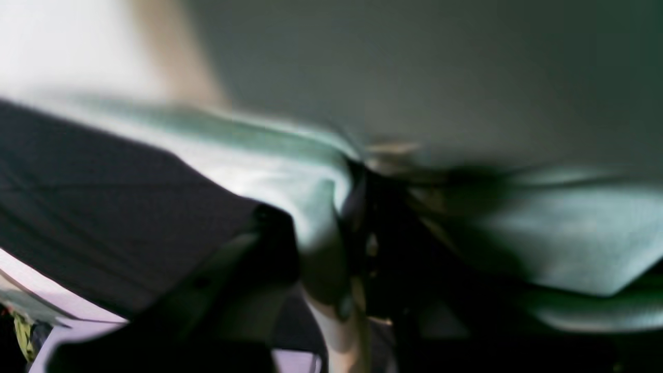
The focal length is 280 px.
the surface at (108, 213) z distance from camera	6.8 in
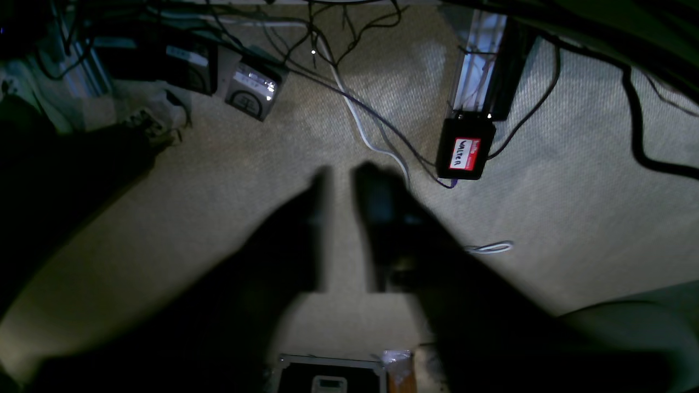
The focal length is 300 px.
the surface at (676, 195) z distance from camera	18.5 in
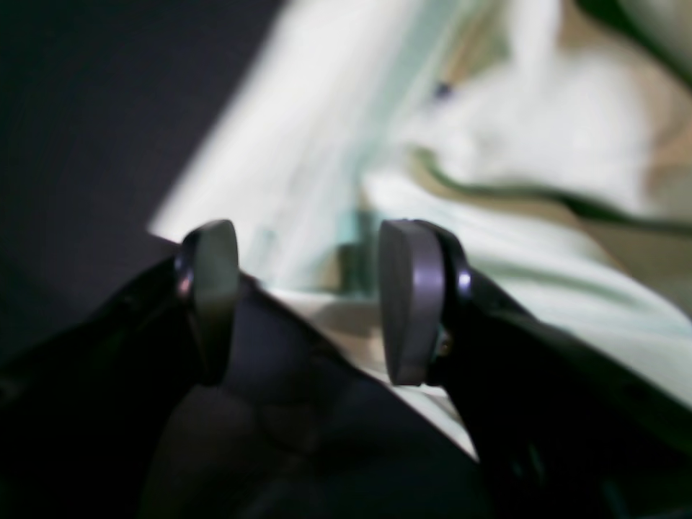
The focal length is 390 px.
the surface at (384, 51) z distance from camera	5.2 in
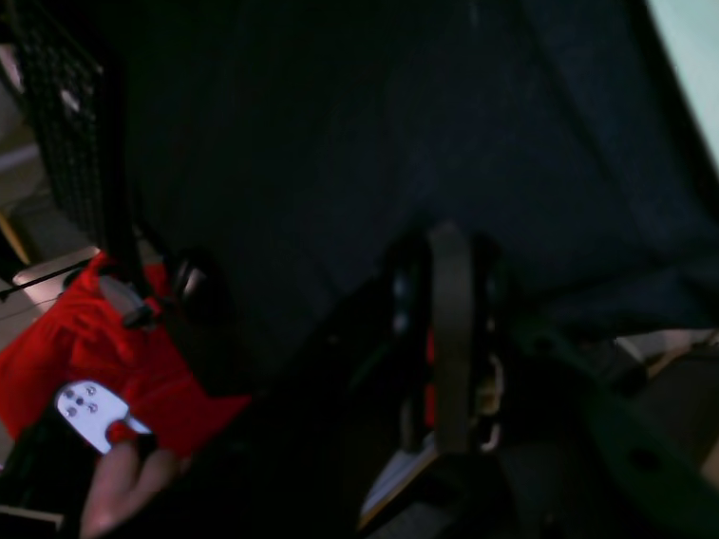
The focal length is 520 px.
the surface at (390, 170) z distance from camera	10.3 in
